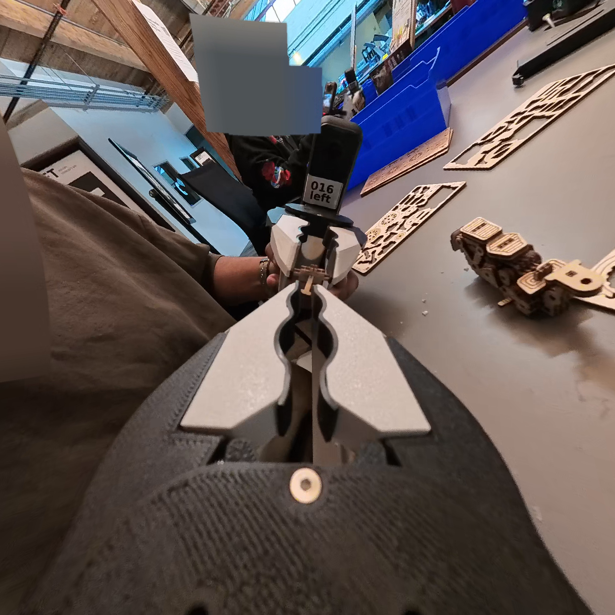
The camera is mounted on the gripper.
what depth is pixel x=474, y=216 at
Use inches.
I'd estimate 10.5 in.
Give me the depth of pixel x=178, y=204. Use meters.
Depth: 1.024 m.
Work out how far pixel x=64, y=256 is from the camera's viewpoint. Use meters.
Close to 0.239 m.
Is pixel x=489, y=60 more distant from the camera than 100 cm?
No.
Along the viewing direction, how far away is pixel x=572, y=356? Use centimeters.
Pixel x=572, y=356 sits about 13.7 cm away.
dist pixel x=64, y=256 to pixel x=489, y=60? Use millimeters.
They're about 944 mm apart.
